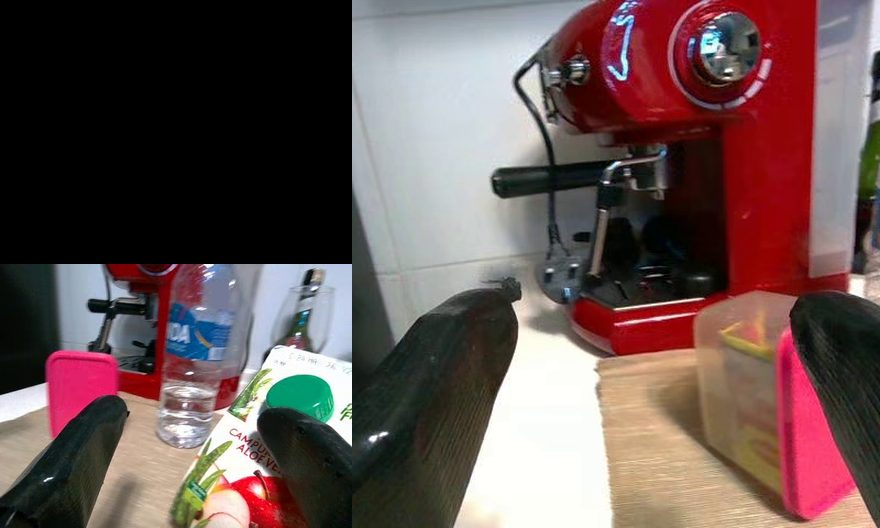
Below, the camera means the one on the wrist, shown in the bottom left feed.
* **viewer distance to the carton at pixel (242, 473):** 111 mm.
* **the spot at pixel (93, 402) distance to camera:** 88 mm.
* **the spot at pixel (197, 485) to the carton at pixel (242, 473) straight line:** 24 mm.
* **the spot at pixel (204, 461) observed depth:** 122 mm.
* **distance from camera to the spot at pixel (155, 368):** 368 mm.
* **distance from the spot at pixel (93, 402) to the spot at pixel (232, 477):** 76 mm.
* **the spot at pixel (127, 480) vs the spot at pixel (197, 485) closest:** The spot at pixel (197, 485).
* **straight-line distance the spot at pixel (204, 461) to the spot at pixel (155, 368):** 263 mm.
